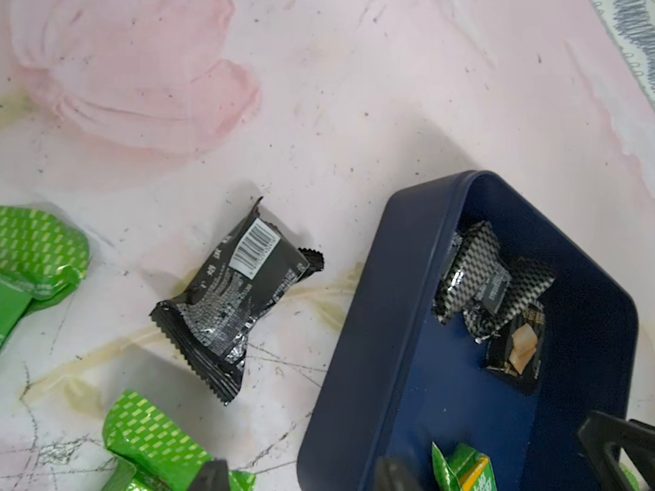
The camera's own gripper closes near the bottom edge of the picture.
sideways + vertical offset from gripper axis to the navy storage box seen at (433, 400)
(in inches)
Right: 3.3 in; down: 4.3 in.
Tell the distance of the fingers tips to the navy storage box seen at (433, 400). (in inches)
Roughly 7.5 in.
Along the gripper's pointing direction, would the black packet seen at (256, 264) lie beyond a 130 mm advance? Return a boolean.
False
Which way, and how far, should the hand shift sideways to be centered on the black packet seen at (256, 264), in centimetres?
Left: 2.1 cm.
